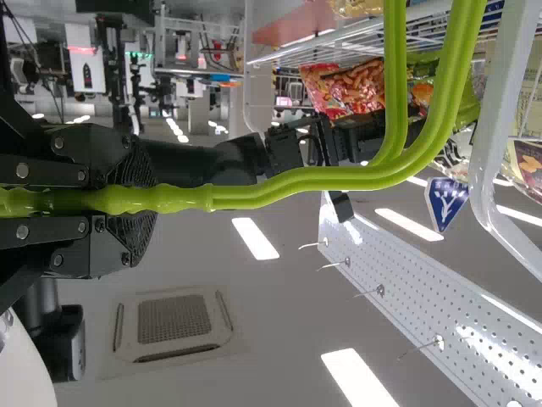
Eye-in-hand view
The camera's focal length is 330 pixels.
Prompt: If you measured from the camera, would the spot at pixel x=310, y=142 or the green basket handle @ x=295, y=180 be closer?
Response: The green basket handle @ x=295, y=180

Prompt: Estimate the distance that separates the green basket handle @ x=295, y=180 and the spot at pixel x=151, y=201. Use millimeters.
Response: 68 mm

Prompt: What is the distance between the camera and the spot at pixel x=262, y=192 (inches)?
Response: 6.3 in

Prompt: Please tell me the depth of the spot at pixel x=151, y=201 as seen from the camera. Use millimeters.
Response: 146 mm

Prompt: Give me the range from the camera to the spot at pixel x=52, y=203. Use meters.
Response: 0.132 m

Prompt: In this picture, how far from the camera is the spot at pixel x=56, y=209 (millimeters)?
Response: 132 mm

